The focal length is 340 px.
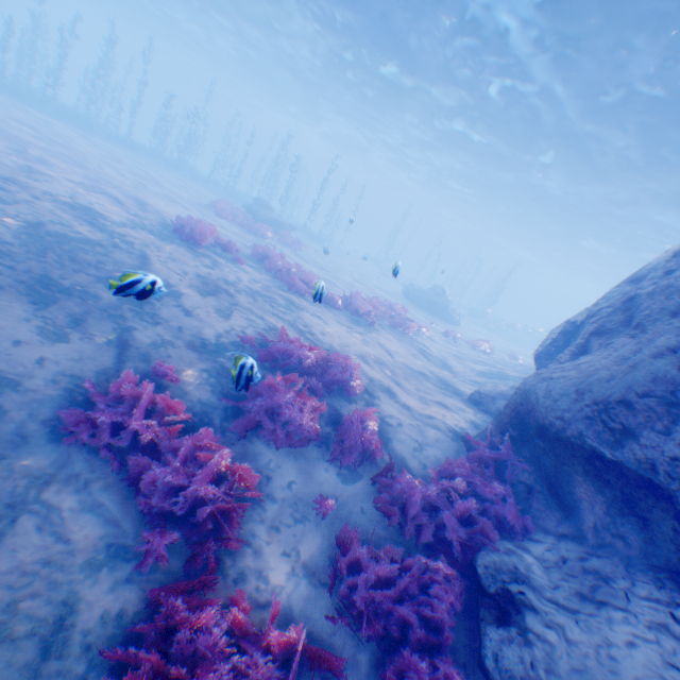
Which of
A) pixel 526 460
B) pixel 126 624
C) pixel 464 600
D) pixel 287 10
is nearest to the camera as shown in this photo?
pixel 126 624

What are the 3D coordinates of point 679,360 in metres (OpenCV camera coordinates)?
(5.04, 0.31, 5.05)

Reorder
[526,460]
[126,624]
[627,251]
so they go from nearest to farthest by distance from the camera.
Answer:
[126,624], [526,460], [627,251]

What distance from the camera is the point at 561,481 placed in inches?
218

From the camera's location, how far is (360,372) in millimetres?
8500

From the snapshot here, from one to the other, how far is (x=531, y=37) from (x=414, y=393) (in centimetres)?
1567

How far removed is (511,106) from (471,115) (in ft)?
12.5

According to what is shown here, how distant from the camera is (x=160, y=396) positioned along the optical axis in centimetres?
524

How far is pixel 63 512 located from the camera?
12.6ft

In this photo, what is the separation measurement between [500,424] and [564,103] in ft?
60.1

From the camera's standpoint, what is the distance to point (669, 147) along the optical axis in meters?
15.8

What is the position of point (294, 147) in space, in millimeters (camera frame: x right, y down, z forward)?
(-10500, -44843, 79062)

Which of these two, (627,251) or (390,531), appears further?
(627,251)

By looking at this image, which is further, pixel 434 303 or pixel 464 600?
pixel 434 303

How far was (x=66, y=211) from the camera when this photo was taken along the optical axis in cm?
867

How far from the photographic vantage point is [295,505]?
5254 millimetres

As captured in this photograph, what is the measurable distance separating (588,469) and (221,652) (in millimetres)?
5439

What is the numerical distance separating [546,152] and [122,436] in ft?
89.9

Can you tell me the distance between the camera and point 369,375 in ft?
28.1

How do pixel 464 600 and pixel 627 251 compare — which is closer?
pixel 464 600

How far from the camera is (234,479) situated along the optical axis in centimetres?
493

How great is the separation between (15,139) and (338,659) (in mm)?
18790

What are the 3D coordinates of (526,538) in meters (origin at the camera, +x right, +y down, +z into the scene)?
(2.88, 3.06, 5.26)
